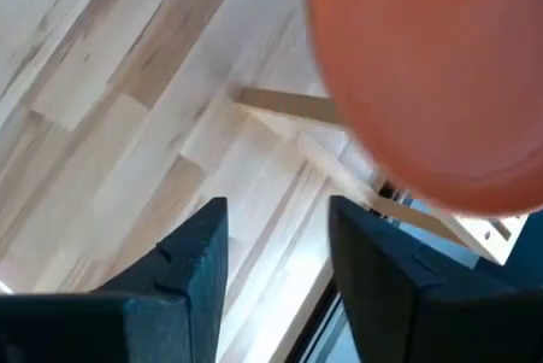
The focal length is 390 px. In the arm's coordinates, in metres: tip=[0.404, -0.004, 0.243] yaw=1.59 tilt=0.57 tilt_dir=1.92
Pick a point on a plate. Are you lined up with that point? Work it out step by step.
Plate: pixel (467, 62)
Going straight down, the gripper lands at: (102, 120)
Gap right in the image ~ 0.120 m
Gap up in the image ~ 0.044 m
Image right, in the arm's axes = (cos(yaw), sin(yaw)) = (cos(1.59), sin(1.59)) = (-0.019, 1.000)
Image up, in the arm's axes = (-sin(yaw), cos(yaw)) = (-1.000, -0.019)
Move = gap right * image right + gap up * image up = 0.120 * (-0.019, 1.000) + 0.044 * (-1.000, -0.019) = (-0.046, 0.119) m
Goal = tip + move = (0.404, -0.004) + (-0.046, 0.119) = (0.358, 0.115) m
Length of the move = sqrt((-0.046)**2 + 0.119**2) = 0.128 m
Lined up (within 0.02 m)? 0.128 >= 0.02, so no
